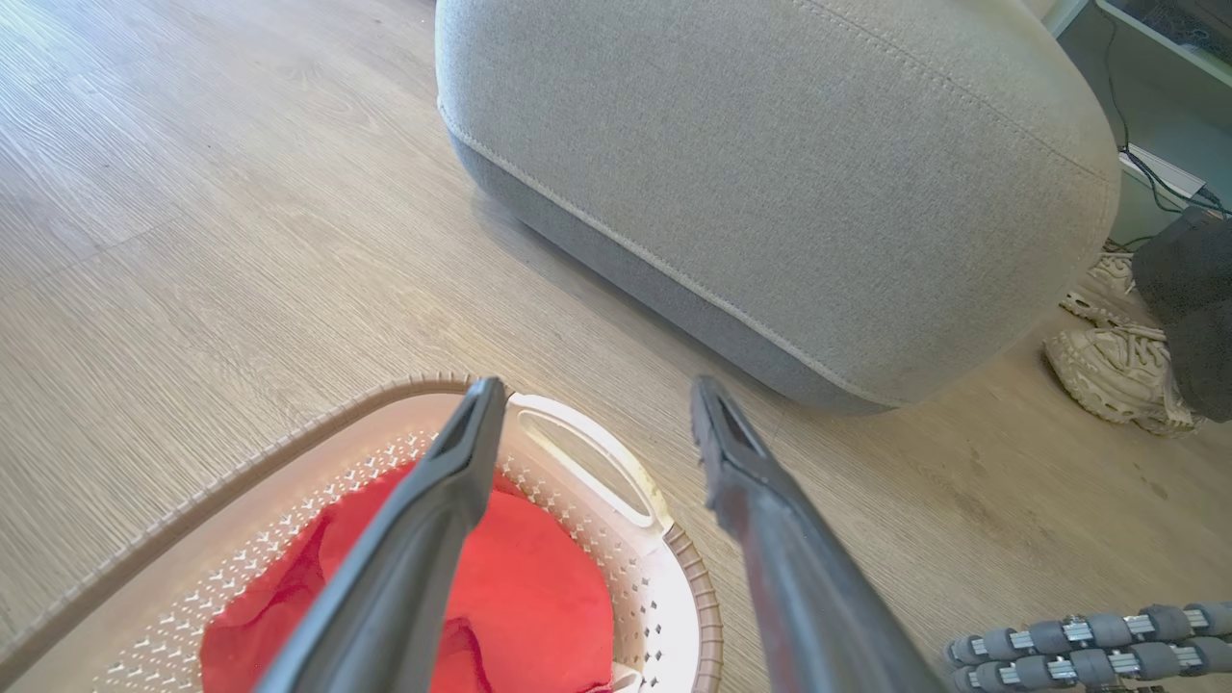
- Okay, and how long is the white handle at x=532, y=405, in inches?
= 4.3
- closer one? the basket / the grey seat
= basket
- Compute the depth of the red clothing in camera coordinates. In inches, please.
= 10.2
- How far does the white handle at x=532, y=405 lie from the point of view of this shot, in inches?
= 10.4
